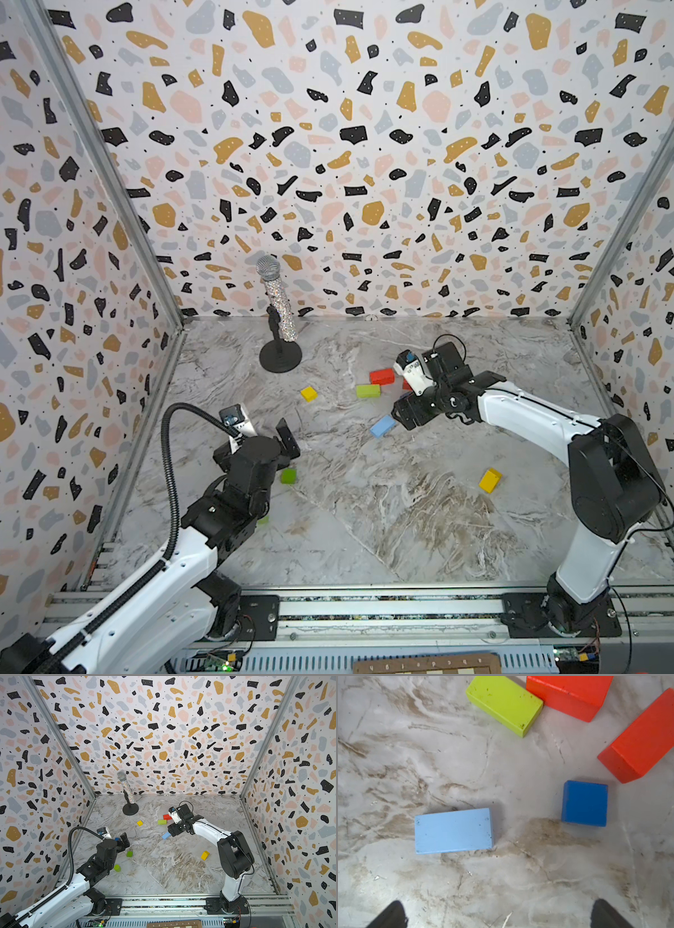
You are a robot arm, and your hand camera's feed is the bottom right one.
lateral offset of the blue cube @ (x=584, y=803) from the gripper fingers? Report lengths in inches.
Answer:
2.6 inches to the right
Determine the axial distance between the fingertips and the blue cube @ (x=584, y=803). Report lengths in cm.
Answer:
8.0 centimetres
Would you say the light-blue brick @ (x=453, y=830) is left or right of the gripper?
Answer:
left
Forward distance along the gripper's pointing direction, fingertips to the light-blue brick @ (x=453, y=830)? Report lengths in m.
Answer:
0.076 metres
